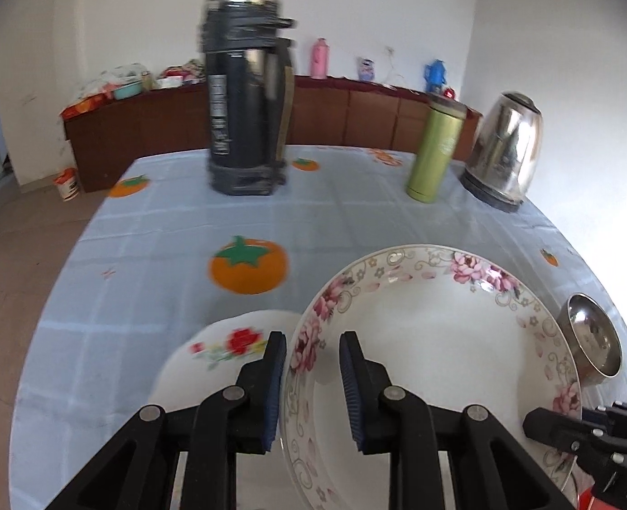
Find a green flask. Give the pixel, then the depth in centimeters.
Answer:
(435, 151), 39.4 centimeters

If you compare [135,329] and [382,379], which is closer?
[382,379]

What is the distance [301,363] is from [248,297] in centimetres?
17.6

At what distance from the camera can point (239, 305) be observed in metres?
0.27

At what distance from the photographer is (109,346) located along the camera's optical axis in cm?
21.0

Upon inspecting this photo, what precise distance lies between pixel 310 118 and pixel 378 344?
2.06 meters

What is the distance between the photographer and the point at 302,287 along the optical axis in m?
0.29

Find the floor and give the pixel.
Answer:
[0,273]

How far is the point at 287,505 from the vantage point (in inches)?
5.19

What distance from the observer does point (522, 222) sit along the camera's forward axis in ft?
1.52

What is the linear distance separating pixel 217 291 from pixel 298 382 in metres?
0.20

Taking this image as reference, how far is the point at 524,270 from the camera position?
0.35m

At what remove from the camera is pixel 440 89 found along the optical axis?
2.01m

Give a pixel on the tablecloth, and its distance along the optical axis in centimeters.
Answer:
(330,228), 37.0 centimeters

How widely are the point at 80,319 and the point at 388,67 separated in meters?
2.62

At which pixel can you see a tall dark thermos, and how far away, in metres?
(244, 92), 0.314 metres

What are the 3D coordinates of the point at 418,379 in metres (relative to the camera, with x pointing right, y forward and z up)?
(0.058, 0.134, -0.068)

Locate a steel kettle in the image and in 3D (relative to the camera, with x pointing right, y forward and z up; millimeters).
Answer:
[507,151], at (388, 431, 213)

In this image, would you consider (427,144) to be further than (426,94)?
No

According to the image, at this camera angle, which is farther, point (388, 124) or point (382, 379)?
point (388, 124)

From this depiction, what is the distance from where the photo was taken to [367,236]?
1.193 feet

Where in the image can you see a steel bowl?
(593, 341)

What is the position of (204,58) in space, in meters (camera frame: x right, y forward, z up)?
(-0.144, 0.284, 0.265)
